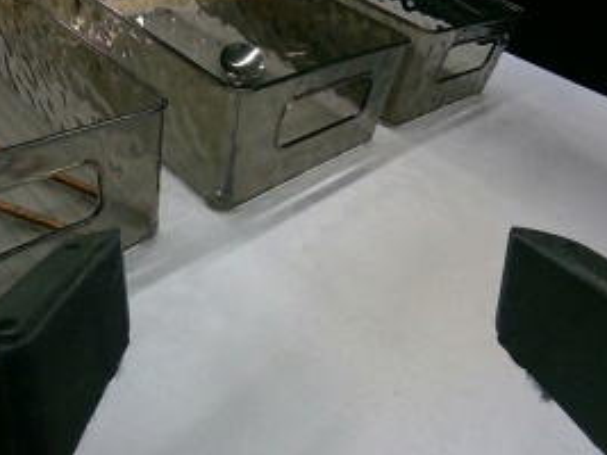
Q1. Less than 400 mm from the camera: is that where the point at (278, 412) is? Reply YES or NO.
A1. YES

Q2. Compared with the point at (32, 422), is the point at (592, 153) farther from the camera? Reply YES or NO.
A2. YES

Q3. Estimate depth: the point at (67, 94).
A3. Approximately 258 mm

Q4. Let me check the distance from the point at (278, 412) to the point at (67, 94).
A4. Approximately 198 mm

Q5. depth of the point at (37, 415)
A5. Approximately 63 mm

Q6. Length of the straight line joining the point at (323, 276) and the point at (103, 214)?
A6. Approximately 111 mm

